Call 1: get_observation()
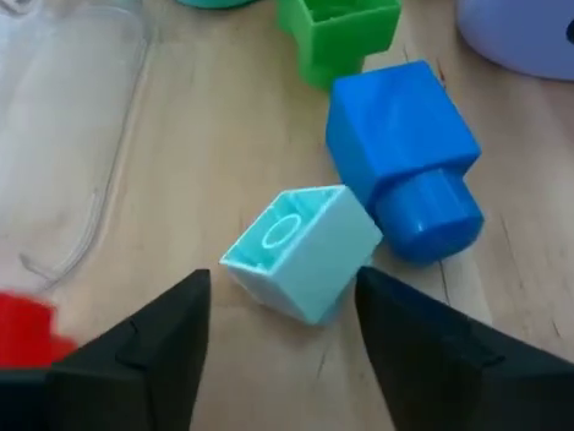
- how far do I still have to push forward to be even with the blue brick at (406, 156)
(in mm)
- 13mm
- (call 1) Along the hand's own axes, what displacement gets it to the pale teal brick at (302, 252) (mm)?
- 3mm to the right; 13mm up; 7mm back
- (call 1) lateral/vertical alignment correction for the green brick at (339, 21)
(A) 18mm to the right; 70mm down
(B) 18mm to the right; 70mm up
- B
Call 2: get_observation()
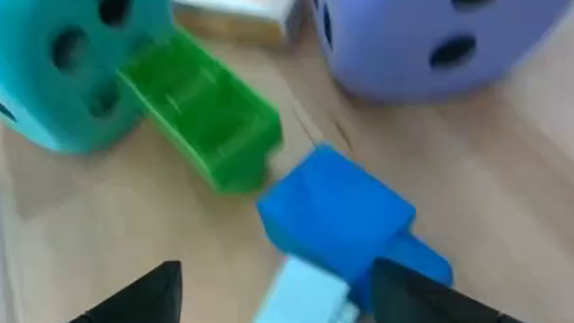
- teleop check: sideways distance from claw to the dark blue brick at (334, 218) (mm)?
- 17mm to the right
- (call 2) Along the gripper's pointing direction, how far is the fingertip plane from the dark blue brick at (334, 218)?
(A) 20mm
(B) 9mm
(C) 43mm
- A
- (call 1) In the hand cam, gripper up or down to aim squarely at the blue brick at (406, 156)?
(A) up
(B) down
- A
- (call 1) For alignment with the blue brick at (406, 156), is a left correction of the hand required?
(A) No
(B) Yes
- A
